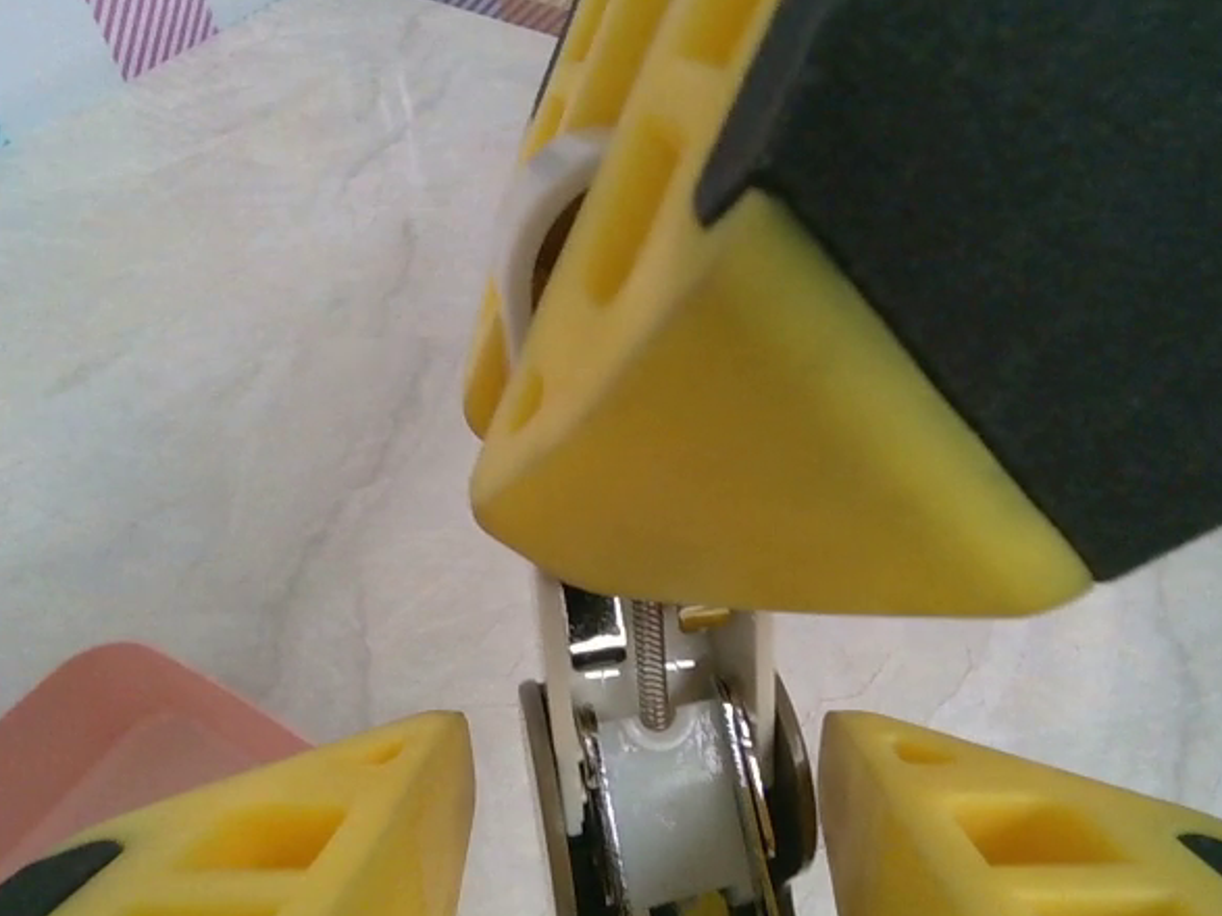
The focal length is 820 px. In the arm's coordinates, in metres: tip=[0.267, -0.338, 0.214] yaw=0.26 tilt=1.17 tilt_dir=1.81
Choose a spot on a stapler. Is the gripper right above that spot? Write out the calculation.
Stapler: at (665, 760)
Where the gripper would land: (646, 755)
Error right in the image ≈ 0.001 m
Error up in the image ≈ -0.005 m
Image right, in the arm's axes = (cos(yaw), sin(yaw)) = (cos(0.26), sin(0.26)) = (0.966, 0.257)
Image up, in the arm's axes = (-sin(yaw), cos(yaw)) = (-0.257, 0.966)
Move = error right × image right + error up × image up = 0.001 × (0.966, 0.257) + (-0.005) × (-0.257, 0.966) = (0.002, -0.005) m
Target = tip + move = (0.267, -0.338) + (0.002, -0.005) = (0.269, -0.343) m
Length of the move = √(0.002² + (-0.005)²) = 0.005 m
Lined up (within 0.02 m)? 0.005 < 0.02, so yes
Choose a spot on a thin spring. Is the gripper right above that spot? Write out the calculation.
Thin spring: at (648, 658)
Where the gripper would land: (646, 755)
Error right in the image ≈ -0.001 m
Error up in the image ≈ 0.001 m
Image right, in the arm's axes = (cos(yaw), sin(yaw)) = (cos(0.26), sin(0.26)) = (0.966, 0.257)
Image up, in the arm's axes = (-sin(yaw), cos(yaw)) = (-0.257, 0.966)
Move = error right × image right + error up × image up = -0.001 × (0.966, 0.257) + 0.001 × (-0.257, 0.966) = (-0.001, 0.001) m
Target = tip + move = (0.267, -0.338) + (-0.001, 0.001) = (0.266, -0.337) m
Length of the move = √((-0.001)² + 0.001²) = 0.001 m
Lined up (within 0.02 m)? 0.001 < 0.02, so yes
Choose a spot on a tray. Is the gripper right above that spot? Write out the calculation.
Tray: at (111, 731)
Where the gripper would land: (646, 755)
Error right in the image ≈ -0.166 m
Error up in the image ≈ 0.071 m
Image right, in the arm's axes = (cos(yaw), sin(yaw)) = (cos(0.26), sin(0.26)) = (0.966, 0.257)
Image up, in the arm's axes = (-sin(yaw), cos(yaw)) = (-0.257, 0.966)
Move = error right × image right + error up × image up = -0.166 × (0.966, 0.257) + 0.071 × (-0.257, 0.966) = (-0.179, 0.026) m
Target = tip + move = (0.267, -0.338) + (-0.179, 0.026) = (0.088, -0.312) m
Length of the move = √((-0.179)² + 0.026²) = 0.181 m
Lined up (within 0.02 m)? 0.181 ≥ 0.02, so no
